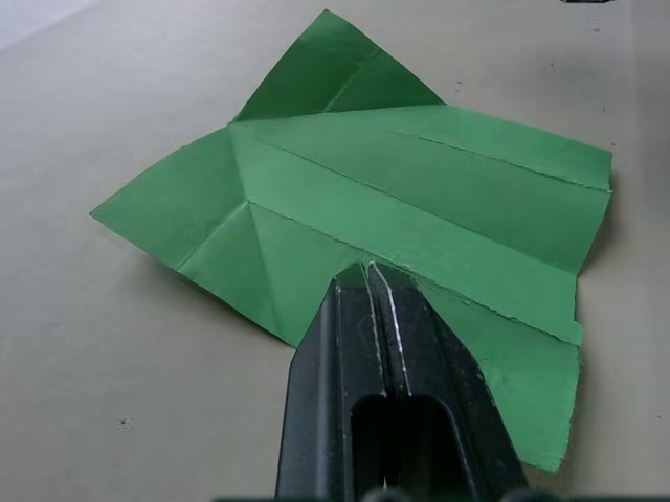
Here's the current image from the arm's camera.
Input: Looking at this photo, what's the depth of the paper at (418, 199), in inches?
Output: Maybe 5.6 inches.
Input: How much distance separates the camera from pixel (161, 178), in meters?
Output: Close to 0.133 meters.
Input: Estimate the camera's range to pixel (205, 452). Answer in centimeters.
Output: That's 10.2 centimeters.
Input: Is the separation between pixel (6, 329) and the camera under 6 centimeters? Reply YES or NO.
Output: NO
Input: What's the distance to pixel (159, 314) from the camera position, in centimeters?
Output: Pixel (159, 314) sits about 11.9 centimeters away.
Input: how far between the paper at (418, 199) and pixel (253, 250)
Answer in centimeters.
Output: Somewhere around 5.9 centimeters.
